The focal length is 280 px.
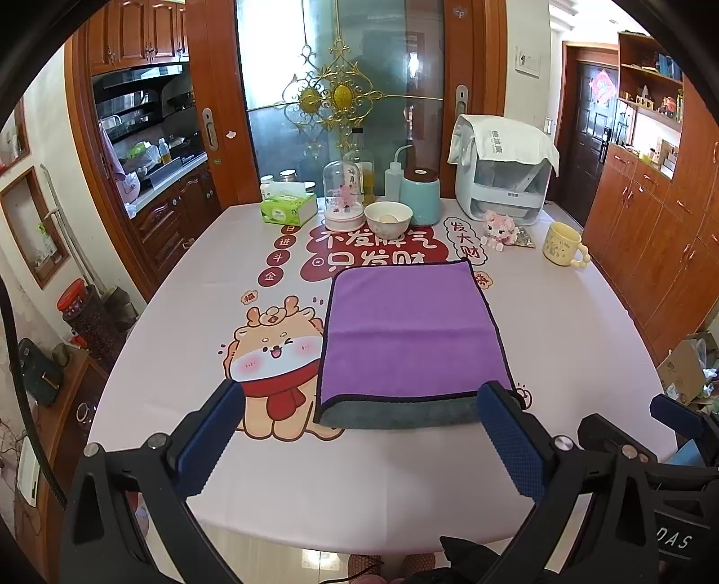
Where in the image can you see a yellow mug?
(564,245)

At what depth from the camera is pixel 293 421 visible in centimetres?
34.4

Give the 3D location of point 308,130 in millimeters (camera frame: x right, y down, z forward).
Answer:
(-156, -547, 734)

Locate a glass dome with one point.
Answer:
(345,196)

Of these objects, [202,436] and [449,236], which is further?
[449,236]

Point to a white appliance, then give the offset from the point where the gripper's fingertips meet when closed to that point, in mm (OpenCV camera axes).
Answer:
(503, 180), offset (391, -366, 480)

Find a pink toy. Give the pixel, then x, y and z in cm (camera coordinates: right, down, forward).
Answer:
(499, 229), at (33.6, -17.7, 57.8)

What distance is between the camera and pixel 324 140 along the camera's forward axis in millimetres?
759

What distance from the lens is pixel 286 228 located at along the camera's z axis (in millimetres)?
708

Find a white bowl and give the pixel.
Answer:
[388, 219]

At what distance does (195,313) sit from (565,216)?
3508 millimetres

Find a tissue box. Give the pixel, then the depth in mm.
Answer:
[288,209], 678 mm

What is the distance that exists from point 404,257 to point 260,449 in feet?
1.528

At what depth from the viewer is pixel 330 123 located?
2.323ft

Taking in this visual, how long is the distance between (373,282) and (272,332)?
0.209 m

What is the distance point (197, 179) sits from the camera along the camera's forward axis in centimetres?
161.0

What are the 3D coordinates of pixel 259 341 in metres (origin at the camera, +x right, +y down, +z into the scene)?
(-0.166, 0.063, 0.443)

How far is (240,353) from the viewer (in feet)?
1.401

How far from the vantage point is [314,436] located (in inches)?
12.93

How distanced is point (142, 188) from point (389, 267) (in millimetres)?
1657

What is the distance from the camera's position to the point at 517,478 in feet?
0.221

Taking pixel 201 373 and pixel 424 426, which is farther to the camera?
pixel 201 373

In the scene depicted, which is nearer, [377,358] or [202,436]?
[202,436]
